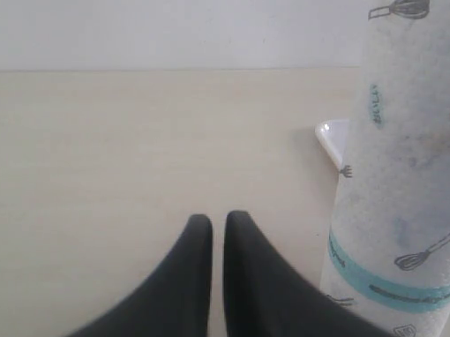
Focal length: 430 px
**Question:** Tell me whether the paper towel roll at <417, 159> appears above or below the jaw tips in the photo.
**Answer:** above

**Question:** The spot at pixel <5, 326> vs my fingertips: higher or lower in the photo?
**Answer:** lower

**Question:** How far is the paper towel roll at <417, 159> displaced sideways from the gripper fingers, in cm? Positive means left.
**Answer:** -8.8

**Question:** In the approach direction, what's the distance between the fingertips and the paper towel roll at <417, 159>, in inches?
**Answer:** 3.2

